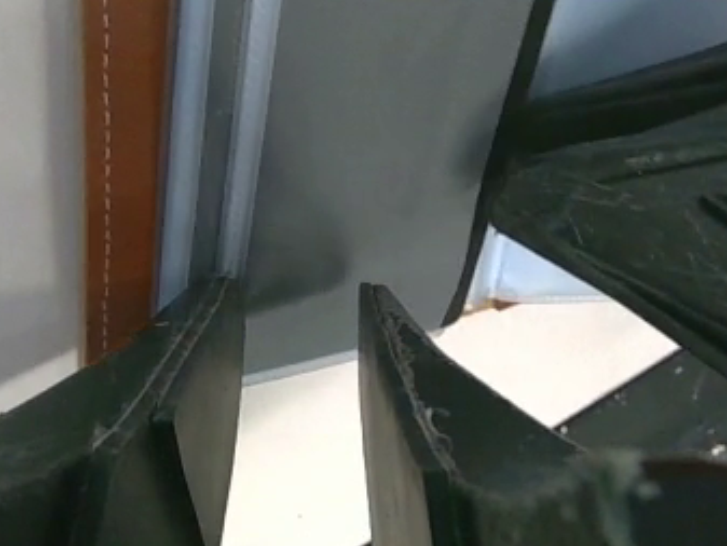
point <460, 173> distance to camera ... 6.7 inches
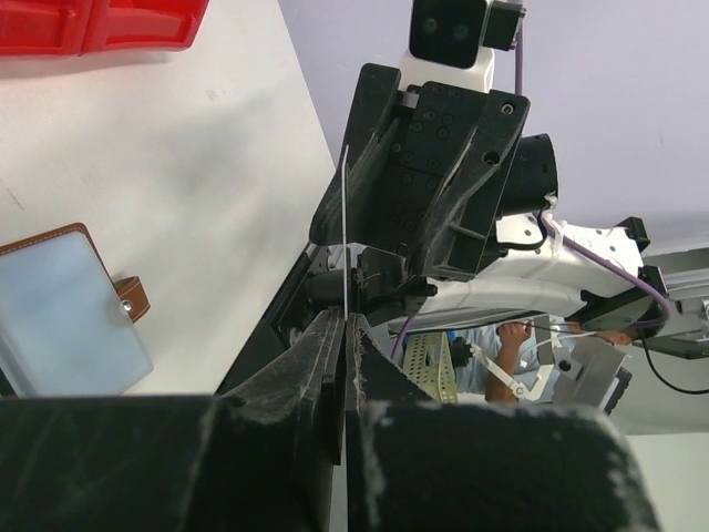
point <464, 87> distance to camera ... 9.8 inches
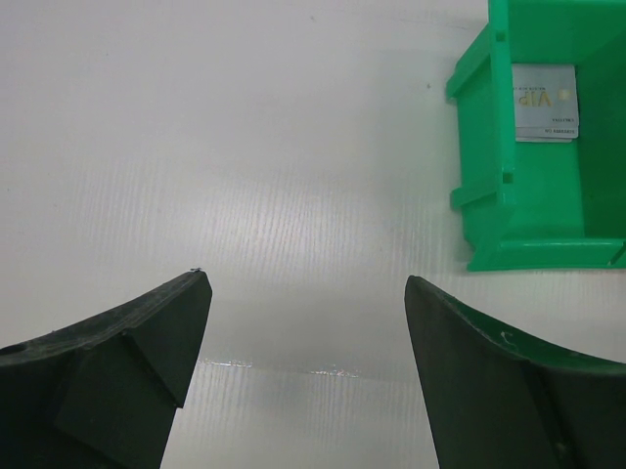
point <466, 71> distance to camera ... 10.7 inches
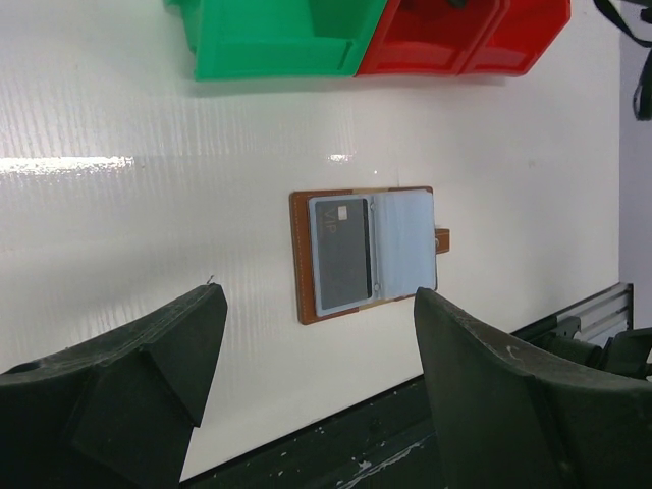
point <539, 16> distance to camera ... 15.4 inches
